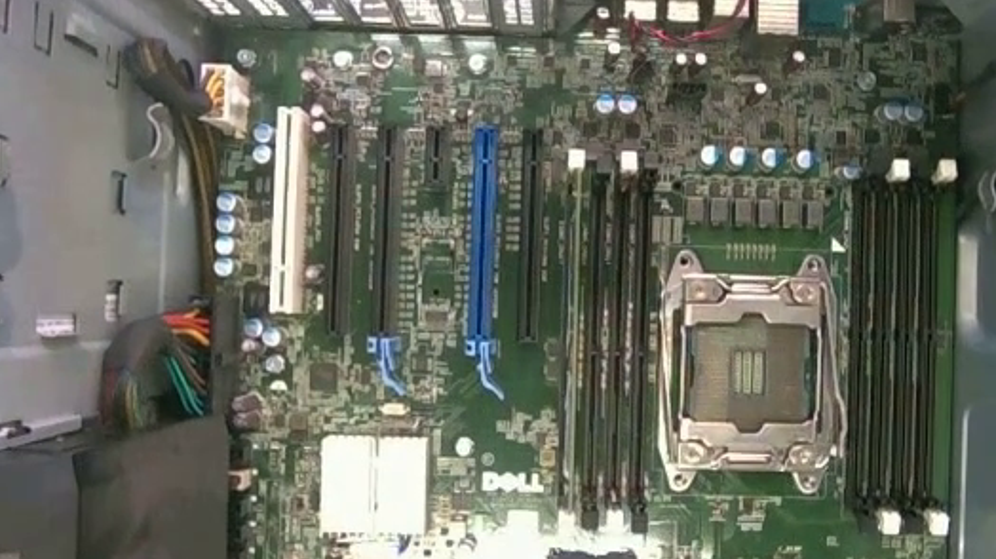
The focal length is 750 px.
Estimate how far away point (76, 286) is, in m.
0.241
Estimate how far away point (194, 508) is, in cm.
27.0
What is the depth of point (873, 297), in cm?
32.6
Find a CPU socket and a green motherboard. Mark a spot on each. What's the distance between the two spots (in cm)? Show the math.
CPU socket: pixel (751, 398), depth ≈ 32.2 cm
Green motherboard: pixel (485, 375), depth ≈ 31.4 cm
Gap in the image plane ≈ 11.4 cm
Depth gap = 32.2 - 31.4 = 0.8 cm
Straight-line distance = √(gap in the image plane² + depth gap²) = √(11.4² + 0.8²) = 11.4 cm
